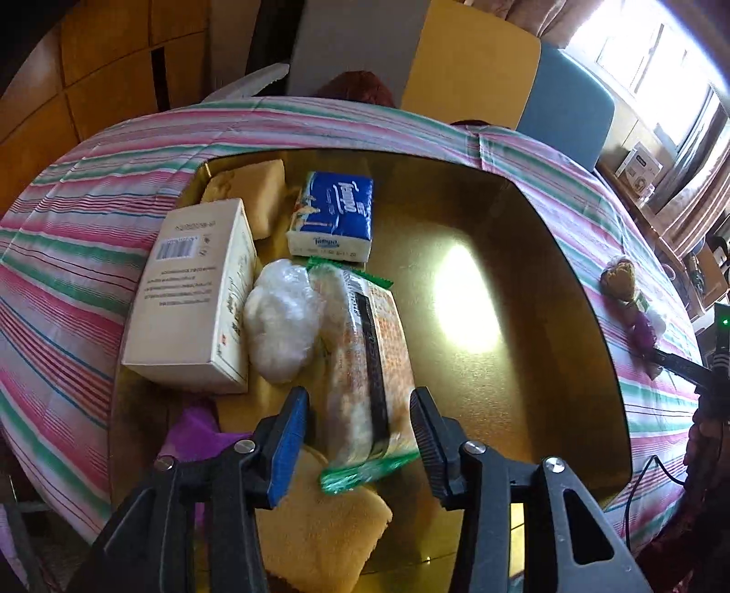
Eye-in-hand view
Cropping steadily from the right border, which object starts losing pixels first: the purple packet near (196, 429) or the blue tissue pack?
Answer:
The blue tissue pack
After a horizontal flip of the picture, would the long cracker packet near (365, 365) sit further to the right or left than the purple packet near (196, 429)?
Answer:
Left
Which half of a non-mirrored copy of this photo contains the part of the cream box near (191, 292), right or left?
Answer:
Left
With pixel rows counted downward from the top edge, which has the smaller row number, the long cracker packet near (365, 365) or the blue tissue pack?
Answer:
The blue tissue pack
